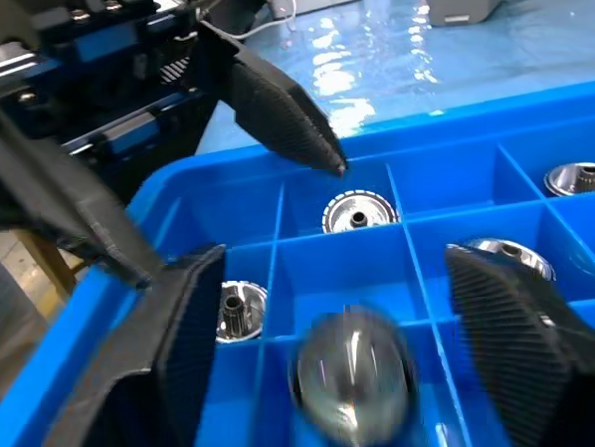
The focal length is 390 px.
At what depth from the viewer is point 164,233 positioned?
187mm

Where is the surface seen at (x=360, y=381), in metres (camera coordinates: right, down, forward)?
(0.017, 0.042, 0.105)

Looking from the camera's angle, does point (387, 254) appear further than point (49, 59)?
Yes

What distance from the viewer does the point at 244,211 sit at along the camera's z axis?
210mm

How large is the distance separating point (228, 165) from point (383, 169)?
7.9 cm

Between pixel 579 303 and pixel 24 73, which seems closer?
pixel 24 73

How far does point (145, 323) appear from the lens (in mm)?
66

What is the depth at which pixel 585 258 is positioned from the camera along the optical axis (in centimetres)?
13.8

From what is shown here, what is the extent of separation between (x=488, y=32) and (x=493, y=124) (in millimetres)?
365

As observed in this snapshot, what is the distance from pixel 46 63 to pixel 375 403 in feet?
0.417

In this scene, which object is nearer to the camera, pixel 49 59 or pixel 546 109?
pixel 49 59

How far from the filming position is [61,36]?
101 mm

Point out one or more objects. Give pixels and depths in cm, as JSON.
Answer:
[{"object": "blurred roller", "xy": [355, 378], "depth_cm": 10.5}]

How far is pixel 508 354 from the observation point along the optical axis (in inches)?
2.92

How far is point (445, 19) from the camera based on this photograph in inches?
21.10

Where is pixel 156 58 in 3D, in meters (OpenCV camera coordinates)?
(-0.049, -0.057, 0.132)

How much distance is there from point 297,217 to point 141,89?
10.2cm

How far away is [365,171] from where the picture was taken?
0.652 feet
